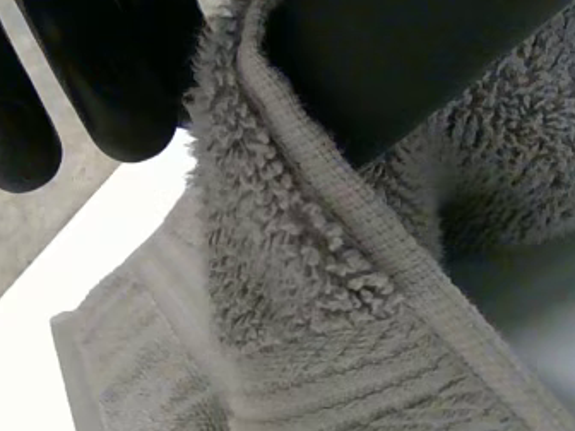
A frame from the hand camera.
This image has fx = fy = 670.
> Is the surface at (45, 390) further away from the camera than the surface at (69, 106)? Yes or no?
No.
> distance camera the surface at (57, 293)
Use cm. Number only.
53.6
> In this picture, how far from the camera is the surface at (36, 283) (cm)? Number only.
56.9
> Depth estimate for the surface at (60, 305), please. Use cm. Number only.
51.8
> What's the straight distance from the surface at (69, 106) over to the surface at (36, 283) (cm)? Number only.
16.5
